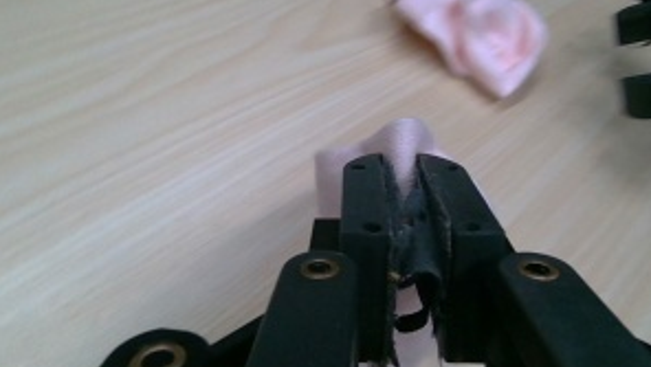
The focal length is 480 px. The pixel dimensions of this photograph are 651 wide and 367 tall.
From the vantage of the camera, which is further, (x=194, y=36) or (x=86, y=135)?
(x=194, y=36)

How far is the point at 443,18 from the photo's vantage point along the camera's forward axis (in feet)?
0.829

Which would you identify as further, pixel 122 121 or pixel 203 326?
pixel 122 121

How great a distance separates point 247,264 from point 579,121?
0.212 m

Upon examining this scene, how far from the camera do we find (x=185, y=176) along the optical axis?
0.190 meters

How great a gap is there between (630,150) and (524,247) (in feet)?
0.380

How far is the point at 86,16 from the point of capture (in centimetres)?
22.6

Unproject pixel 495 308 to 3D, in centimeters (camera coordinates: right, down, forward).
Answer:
(2.7, 2.0, 7.4)

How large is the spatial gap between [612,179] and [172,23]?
24.4 cm

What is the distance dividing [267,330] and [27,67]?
0.194 m

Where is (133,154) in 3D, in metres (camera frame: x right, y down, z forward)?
(-0.075, -0.011, 0.191)

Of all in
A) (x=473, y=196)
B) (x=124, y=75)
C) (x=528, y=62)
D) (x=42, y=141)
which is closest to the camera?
(x=473, y=196)

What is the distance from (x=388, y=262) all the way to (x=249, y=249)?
106 mm

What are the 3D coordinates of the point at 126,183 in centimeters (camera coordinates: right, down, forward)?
(-7.4, 0.0, 18.3)

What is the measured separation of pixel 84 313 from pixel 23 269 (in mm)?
25

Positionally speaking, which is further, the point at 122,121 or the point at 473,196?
the point at 122,121

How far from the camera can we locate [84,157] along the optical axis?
0.186 metres

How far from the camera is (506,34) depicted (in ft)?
0.884

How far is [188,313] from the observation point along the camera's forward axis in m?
0.162

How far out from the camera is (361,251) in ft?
0.263

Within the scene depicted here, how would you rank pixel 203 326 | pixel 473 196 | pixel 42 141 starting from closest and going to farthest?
pixel 473 196 → pixel 203 326 → pixel 42 141

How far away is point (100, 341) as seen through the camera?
152mm

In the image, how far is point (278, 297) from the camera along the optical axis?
68mm
